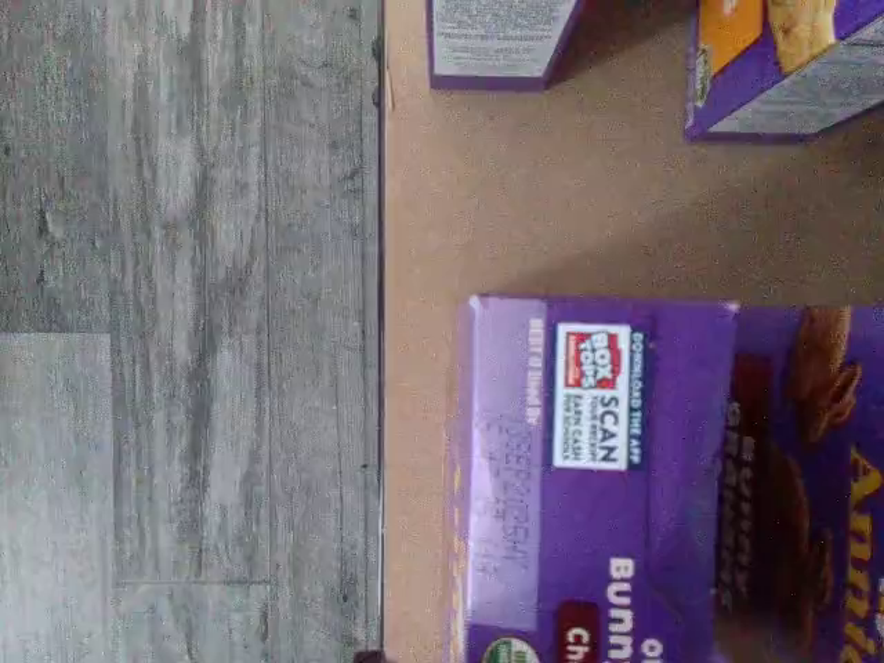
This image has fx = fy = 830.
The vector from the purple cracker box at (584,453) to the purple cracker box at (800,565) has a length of 12.6 cm.
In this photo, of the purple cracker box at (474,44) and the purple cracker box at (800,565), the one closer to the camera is the purple cracker box at (800,565).
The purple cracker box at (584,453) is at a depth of 14.1 cm.
